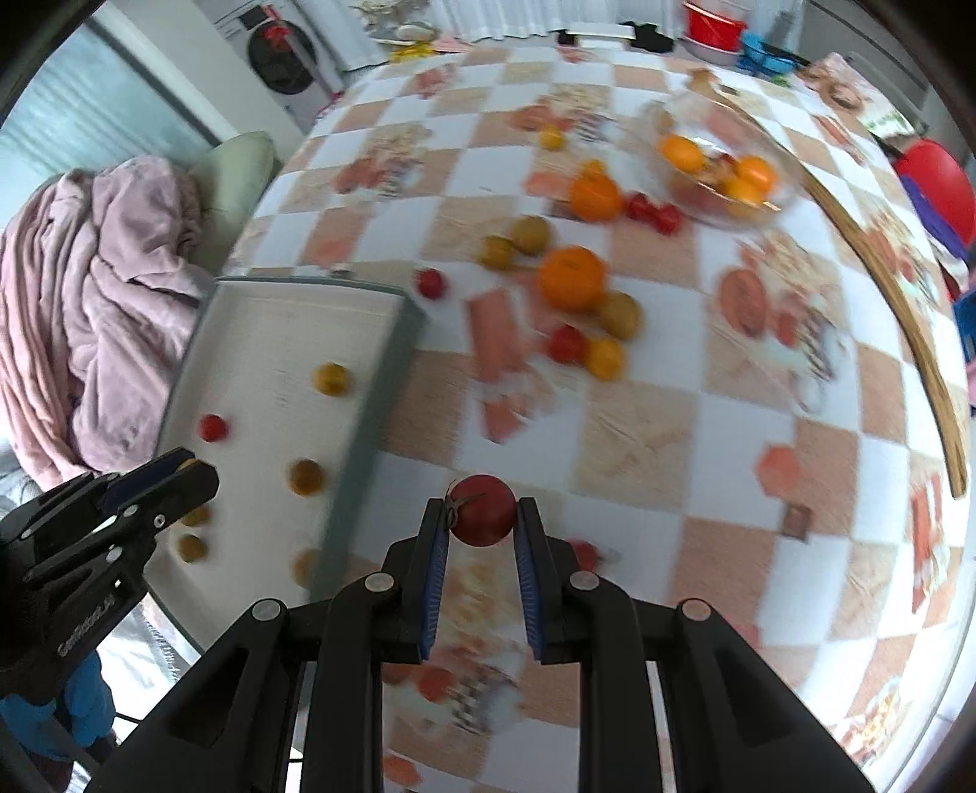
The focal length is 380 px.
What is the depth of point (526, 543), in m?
0.094
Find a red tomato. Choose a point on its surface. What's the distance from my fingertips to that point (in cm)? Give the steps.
Where the fingertips would meet: pixel (481, 520), depth ≈ 12.9 cm
Red tomato: pixel (482, 509), depth ≈ 11.2 cm
Ahead = object depth - fingertip depth = 11.2 - 12.9 = -1.7 cm
Right of the fingertips ≈ 0.0 cm
Down from the fingertips ≈ -0.8 cm
Straight-line distance = √(ahead² + right² + down²) = √((-1.7)² + 0.0² + (-0.8)²) = 1.9 cm
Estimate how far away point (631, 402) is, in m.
0.188
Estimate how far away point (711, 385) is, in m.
0.178
